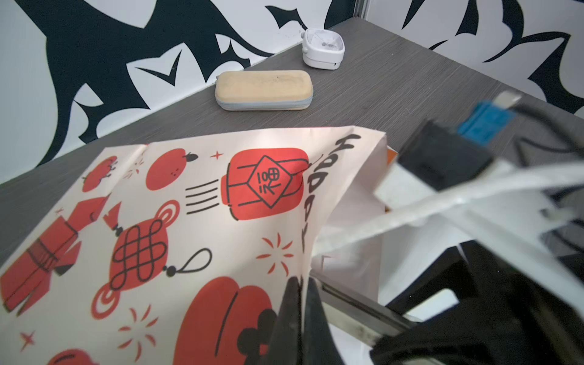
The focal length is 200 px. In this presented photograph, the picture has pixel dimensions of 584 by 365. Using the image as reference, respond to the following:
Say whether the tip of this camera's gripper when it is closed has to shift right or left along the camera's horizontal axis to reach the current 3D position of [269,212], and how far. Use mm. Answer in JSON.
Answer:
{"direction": "left", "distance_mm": 20}

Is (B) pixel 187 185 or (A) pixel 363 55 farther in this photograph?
(A) pixel 363 55

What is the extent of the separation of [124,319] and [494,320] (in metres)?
0.206

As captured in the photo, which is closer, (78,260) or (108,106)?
(78,260)

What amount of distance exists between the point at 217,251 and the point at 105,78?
1.253 feet

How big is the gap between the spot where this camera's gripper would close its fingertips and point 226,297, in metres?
0.057

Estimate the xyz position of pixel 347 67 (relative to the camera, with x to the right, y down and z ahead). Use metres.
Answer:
(0.112, -0.231, 0.471)

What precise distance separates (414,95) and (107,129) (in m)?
0.602

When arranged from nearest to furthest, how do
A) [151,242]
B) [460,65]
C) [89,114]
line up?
[151,242] → [89,114] → [460,65]

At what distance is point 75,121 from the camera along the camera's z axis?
0.342 metres

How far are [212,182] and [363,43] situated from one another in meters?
0.541

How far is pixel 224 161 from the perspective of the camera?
18.2cm

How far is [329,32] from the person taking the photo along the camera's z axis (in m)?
0.470

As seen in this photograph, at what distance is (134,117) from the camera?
39.5cm

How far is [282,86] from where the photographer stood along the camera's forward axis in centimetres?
35.9

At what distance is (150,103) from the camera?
0.400m

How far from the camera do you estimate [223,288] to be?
12.8 centimetres

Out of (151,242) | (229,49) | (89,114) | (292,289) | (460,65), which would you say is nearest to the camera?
(292,289)

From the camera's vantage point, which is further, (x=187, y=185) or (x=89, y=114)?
(x=89, y=114)

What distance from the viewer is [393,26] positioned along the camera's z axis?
613 mm

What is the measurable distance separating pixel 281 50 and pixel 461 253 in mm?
562

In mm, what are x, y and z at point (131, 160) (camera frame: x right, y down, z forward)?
(-184, -14, 223)

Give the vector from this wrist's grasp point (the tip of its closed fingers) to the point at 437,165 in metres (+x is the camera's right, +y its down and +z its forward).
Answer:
(0.060, -0.055, -0.007)

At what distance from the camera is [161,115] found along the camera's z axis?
37.5 centimetres

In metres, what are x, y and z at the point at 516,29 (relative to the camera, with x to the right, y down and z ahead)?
(0.474, -0.294, 0.440)

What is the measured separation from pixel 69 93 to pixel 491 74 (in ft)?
2.852

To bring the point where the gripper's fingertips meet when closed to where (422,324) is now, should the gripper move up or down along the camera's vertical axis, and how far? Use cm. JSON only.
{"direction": "down", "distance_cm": 3.1}
